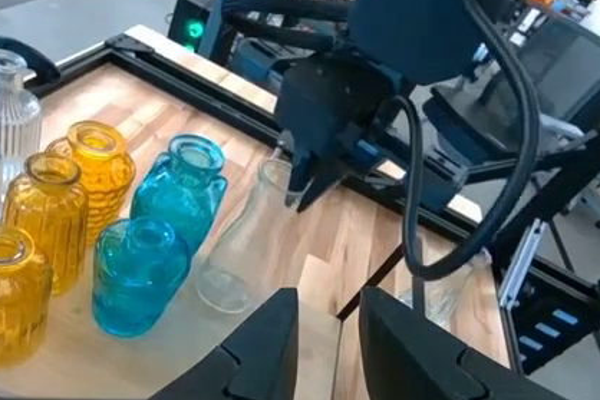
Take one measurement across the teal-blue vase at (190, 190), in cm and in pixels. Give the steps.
True size ≈ 6.2 cm
Edge pixels: (152, 167), (218, 208)
Size in pixels = √((218 − 152)² + (208 − 167)²) = 78 px
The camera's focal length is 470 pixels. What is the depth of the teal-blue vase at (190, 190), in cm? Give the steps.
Distance from the camera = focal length × true size / size in pixels = 470 × 6.2 / 78 = 37.4 cm
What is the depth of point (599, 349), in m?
2.56
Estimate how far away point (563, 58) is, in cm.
244.3
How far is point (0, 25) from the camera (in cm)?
230.6
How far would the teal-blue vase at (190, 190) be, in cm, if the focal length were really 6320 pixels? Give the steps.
Distance from the camera = focal length × true size / size in pixels = 6320 × 6.2 / 78 = 502.4 cm
